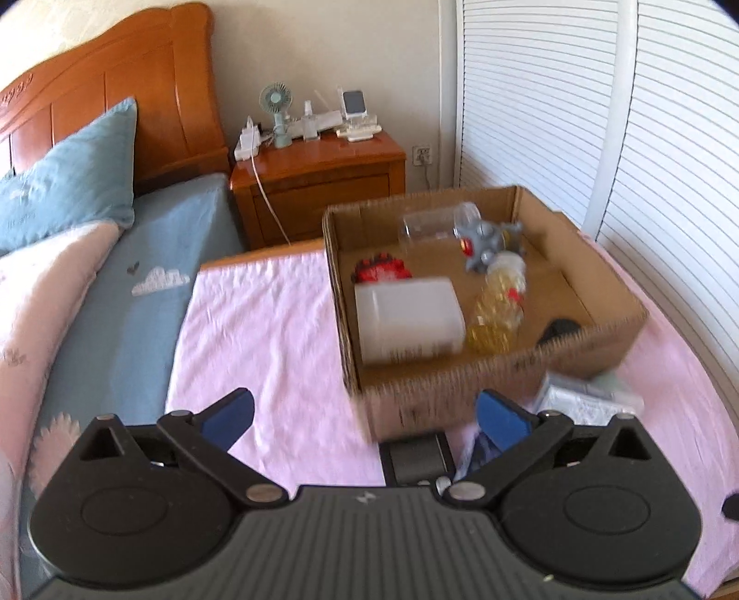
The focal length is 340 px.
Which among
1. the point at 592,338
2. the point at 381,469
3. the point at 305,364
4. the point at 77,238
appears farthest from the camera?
the point at 77,238

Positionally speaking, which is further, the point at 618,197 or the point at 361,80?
the point at 361,80

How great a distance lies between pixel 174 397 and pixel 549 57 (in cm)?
97.9

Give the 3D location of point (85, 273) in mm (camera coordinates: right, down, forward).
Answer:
(-609, -79, 567)

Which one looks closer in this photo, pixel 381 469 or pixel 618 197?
pixel 381 469

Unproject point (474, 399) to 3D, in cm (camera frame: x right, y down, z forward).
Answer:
(7.7, 6.3, 22.7)

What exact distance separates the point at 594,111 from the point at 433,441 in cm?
72.7

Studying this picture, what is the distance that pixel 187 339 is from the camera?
1.138ft

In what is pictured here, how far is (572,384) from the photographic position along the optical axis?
21.4cm

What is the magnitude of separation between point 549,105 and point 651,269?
0.47m

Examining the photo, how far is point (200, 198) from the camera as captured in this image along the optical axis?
0.80 metres

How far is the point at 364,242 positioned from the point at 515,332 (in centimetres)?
21.7

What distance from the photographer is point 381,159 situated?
86.2 cm

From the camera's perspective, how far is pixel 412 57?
996mm

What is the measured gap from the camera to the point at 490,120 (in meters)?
0.95

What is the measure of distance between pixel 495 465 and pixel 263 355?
0.947 ft

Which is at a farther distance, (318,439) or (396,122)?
(396,122)

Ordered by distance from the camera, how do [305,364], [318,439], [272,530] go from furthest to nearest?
[305,364] → [318,439] → [272,530]

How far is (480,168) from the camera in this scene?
112.1 centimetres

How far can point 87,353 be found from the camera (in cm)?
44.8

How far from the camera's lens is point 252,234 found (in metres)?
0.93

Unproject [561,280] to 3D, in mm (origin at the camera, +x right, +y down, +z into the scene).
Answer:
(220, -33, 339)

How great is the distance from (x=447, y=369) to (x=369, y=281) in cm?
11.0
